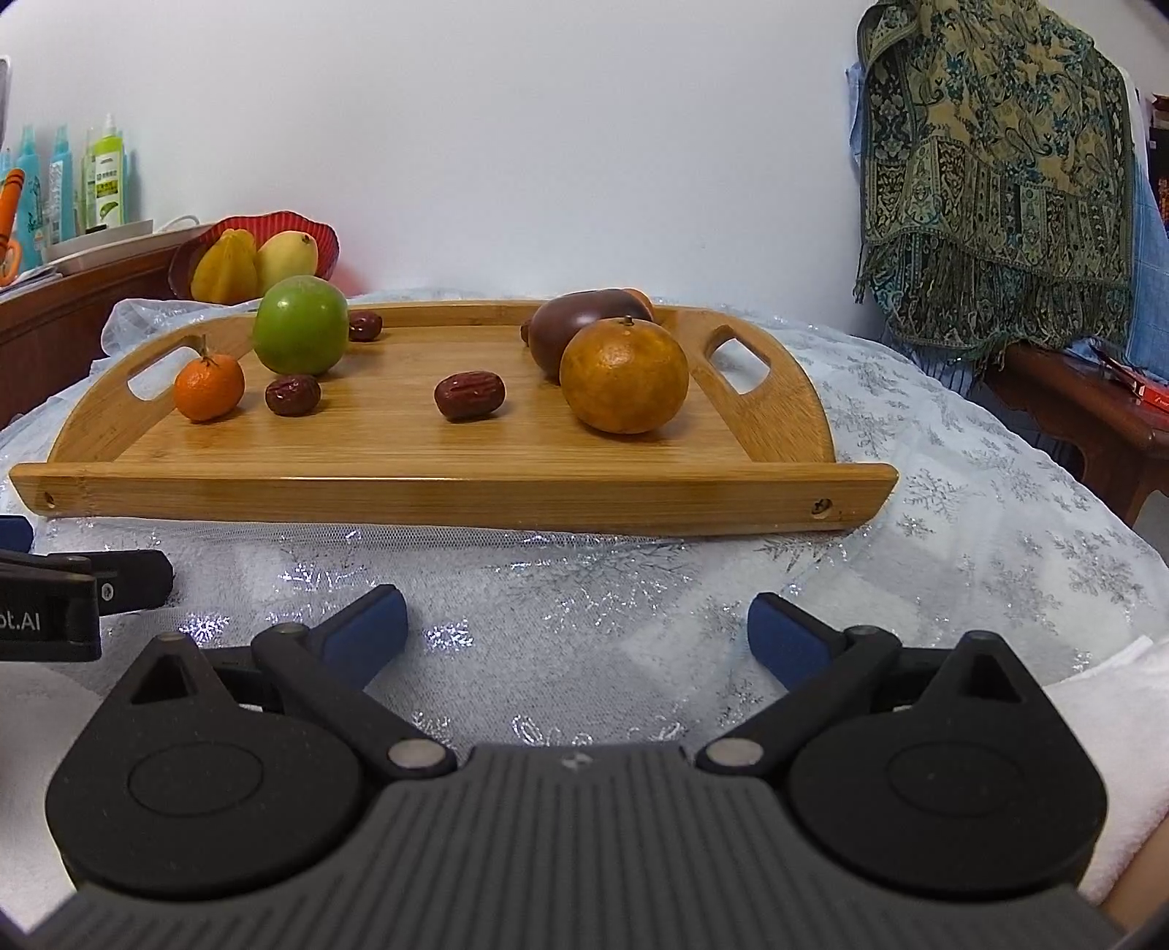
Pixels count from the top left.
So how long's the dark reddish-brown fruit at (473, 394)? 3.1 cm
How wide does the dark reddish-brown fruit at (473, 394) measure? 2.1 cm
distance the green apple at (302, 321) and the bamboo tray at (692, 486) 21.7 cm
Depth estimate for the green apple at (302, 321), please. 25.4 cm
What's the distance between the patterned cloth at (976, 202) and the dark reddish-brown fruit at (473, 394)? 72.1 cm
